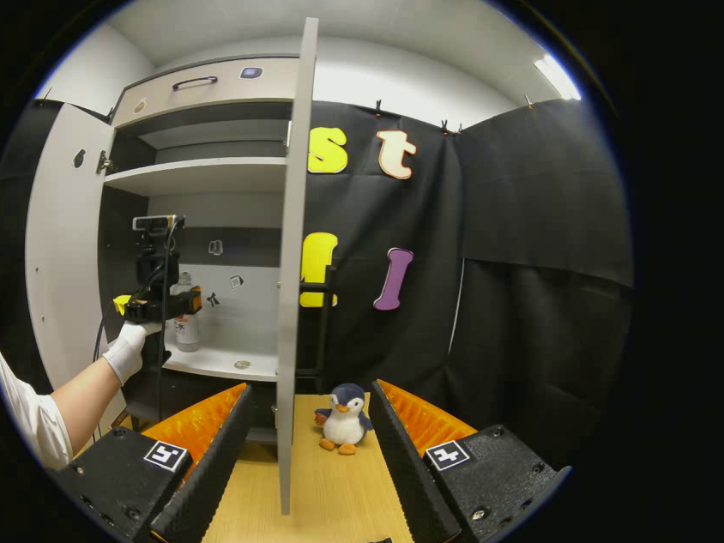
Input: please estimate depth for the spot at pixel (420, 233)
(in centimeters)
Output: 112.3 centimeters
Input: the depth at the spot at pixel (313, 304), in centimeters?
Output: 98.0 centimeters
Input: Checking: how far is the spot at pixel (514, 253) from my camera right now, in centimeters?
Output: 88.0 centimeters
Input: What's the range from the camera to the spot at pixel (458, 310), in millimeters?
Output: 1176 millimeters
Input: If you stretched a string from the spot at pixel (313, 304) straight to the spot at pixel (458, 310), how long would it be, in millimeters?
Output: 691 millimeters
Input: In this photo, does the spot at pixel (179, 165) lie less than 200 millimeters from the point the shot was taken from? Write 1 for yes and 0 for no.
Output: 0
